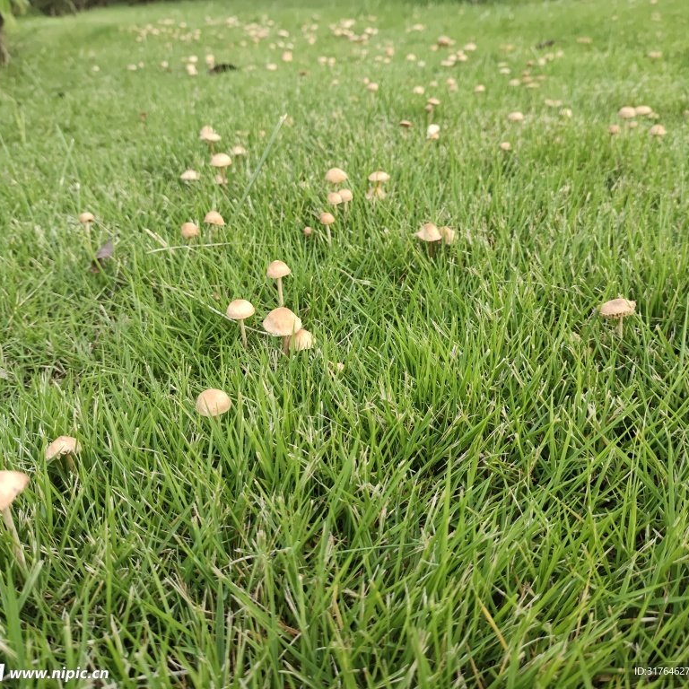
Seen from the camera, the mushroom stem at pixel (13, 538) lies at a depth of 30cm.
